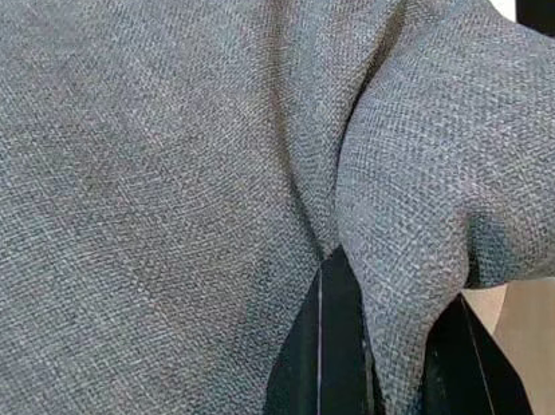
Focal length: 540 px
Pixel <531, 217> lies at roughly 74 millimetres from the camera.
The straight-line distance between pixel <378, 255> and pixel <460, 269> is 12 millimetres.
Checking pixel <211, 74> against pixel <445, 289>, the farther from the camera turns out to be pixel <211, 74>.
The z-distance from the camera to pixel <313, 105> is 113 millimetres.
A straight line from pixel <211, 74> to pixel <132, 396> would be 68 millimetres long.
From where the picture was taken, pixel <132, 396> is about 90 millimetres away.
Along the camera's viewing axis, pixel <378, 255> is 78 millimetres out.
